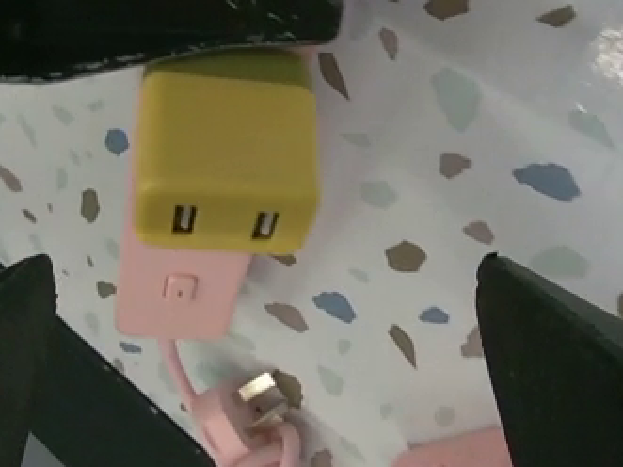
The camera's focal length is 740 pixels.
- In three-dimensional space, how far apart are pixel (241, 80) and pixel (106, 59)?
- 30 mm.
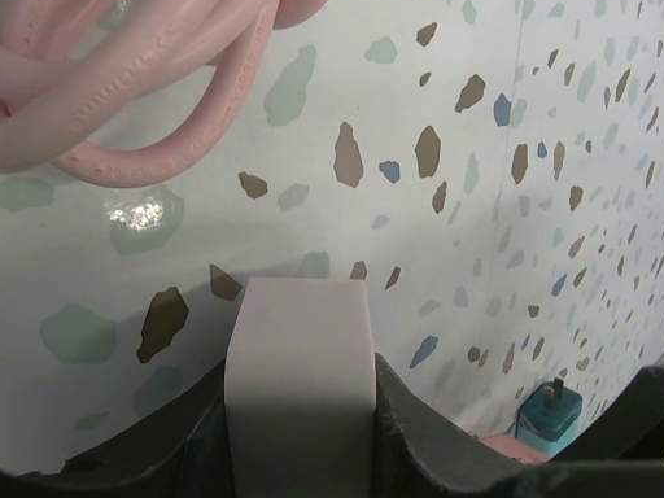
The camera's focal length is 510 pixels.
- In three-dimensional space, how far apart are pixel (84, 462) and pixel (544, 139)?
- 236 mm.
